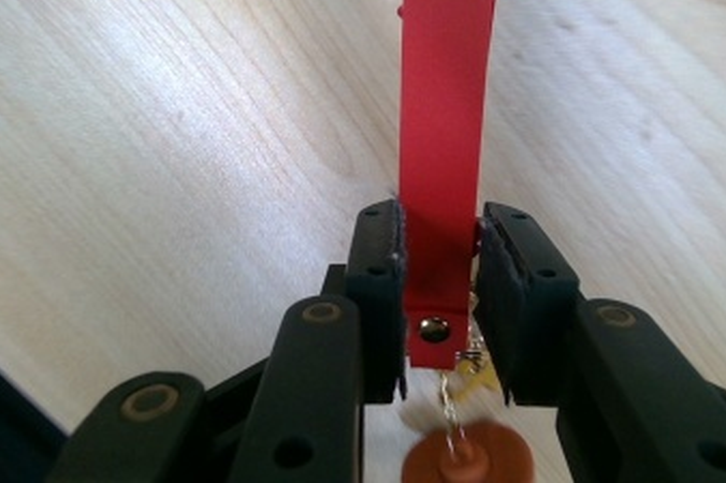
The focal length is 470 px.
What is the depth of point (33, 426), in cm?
16.1
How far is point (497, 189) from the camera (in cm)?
14.8
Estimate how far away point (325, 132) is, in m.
0.144
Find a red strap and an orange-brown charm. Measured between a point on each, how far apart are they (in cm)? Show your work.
Red strap: at (445, 97), depth ~ 8.2 cm
Orange-brown charm: at (465, 458), depth ~ 15.9 cm
Gap across the image ~ 10.3 cm
Depth gap = 15.9 - 8.2 = 7.7 cm
Distance = sqrt(gap across the image**2 + depth gap**2) = sqrt(10.3**2 + 7.7**2) = 12.9 cm
